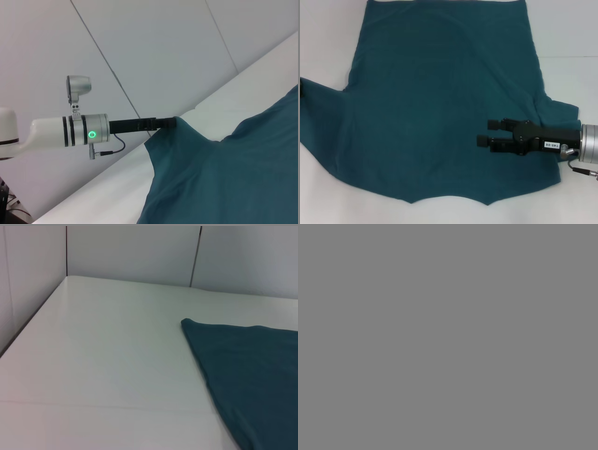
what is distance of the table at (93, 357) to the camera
Roughly 45.7 centimetres
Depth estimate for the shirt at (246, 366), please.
Roughly 48.3 centimetres
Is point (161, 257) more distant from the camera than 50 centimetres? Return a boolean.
True
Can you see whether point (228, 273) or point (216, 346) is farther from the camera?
Point (228, 273)
